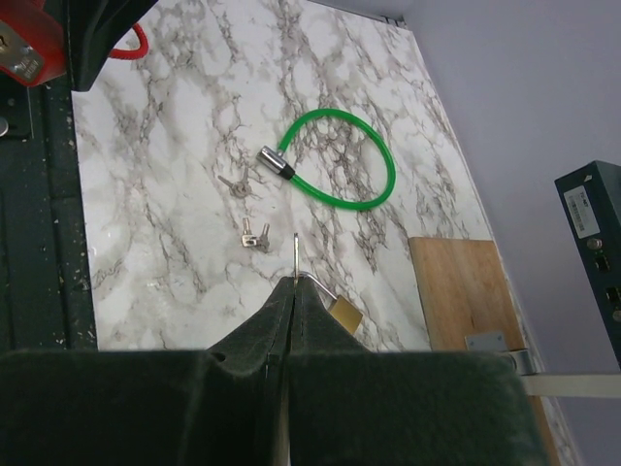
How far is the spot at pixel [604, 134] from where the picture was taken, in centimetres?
60.5

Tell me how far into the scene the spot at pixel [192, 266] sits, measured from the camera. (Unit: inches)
17.9

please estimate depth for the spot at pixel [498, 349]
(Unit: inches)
25.2

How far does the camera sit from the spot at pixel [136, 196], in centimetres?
44.9

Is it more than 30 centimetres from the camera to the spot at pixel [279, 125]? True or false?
True.

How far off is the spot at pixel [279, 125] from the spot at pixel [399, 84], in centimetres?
33.6

